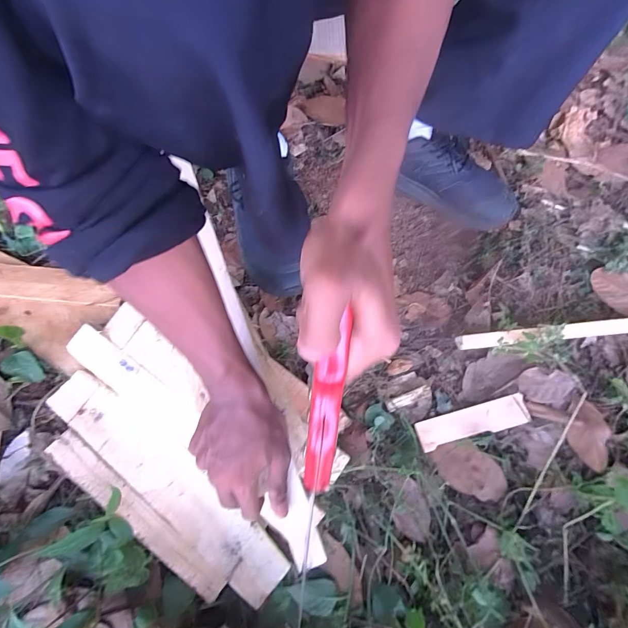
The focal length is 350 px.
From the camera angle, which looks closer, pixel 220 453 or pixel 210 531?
pixel 220 453

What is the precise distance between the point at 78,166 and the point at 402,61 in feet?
0.679

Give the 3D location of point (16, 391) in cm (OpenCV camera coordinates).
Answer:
(-36.8, 9.5, 44.6)

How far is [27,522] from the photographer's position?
1.399 ft

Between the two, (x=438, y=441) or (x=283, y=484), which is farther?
(x=438, y=441)

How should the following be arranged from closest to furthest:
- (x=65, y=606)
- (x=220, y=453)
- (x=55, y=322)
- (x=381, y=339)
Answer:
(x=381, y=339) → (x=220, y=453) → (x=65, y=606) → (x=55, y=322)

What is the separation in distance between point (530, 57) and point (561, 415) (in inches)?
17.29

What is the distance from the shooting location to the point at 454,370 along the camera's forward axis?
0.490 metres

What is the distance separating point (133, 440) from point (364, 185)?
16.36 inches

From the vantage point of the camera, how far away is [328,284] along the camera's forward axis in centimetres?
17.8

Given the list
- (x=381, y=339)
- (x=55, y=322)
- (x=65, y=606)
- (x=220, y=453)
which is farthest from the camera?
(x=55, y=322)

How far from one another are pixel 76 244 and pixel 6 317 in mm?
382

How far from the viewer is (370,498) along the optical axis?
0.442 metres

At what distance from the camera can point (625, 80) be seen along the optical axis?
705 mm

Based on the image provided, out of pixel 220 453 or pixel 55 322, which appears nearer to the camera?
pixel 220 453

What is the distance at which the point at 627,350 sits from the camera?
0.502 meters

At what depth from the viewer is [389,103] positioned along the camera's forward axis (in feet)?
0.731

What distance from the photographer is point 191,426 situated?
452 millimetres

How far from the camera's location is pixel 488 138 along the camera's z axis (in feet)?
1.553

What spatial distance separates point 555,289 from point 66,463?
2.313 feet

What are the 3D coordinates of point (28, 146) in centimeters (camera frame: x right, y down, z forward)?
(-13.5, -7.9, 16.8)

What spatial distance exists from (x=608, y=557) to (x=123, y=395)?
62.2 cm

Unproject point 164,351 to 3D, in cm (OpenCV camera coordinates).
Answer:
(-19.1, 4.8, 45.5)
